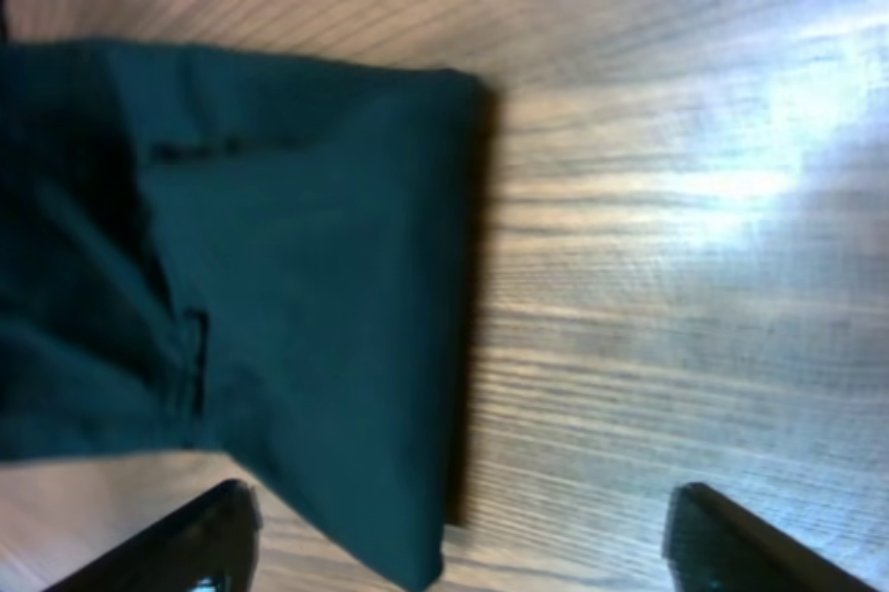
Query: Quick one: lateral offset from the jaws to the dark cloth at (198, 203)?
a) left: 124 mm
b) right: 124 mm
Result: a
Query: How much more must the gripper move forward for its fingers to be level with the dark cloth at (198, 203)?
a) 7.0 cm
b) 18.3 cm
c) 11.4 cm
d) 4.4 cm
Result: b
